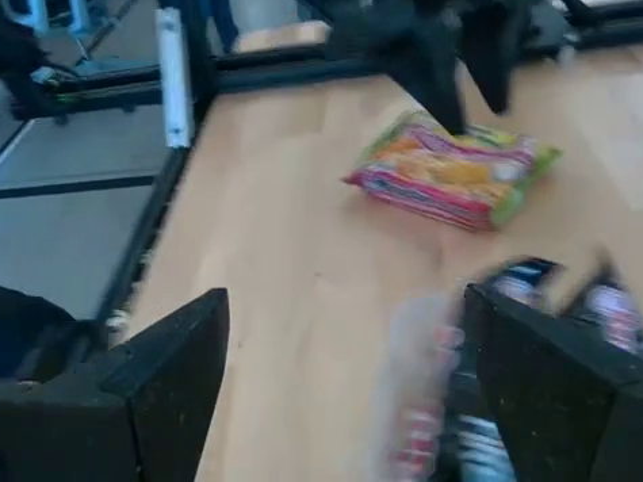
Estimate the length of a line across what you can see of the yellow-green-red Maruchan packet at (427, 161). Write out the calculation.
Physical size ~ 12.9 cm
Opposite edges: (370, 145), (525, 190)
Size in pixels = sqrt((525 - 370)**2 + (190 - 145)**2) = 161 px
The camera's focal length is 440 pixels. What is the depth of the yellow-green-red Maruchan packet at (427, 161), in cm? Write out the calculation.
Distance = focal length * physical size / size in pixels = 440 * 12.9 / 161 = 35.3 cm
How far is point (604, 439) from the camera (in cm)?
6.3
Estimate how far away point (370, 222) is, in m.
0.355
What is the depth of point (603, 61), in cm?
45.1
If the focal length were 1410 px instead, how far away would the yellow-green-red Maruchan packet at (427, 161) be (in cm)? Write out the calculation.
Distance = focal length * physical size / size in pixels = 1410 * 12.9 / 161 = 113.0 cm
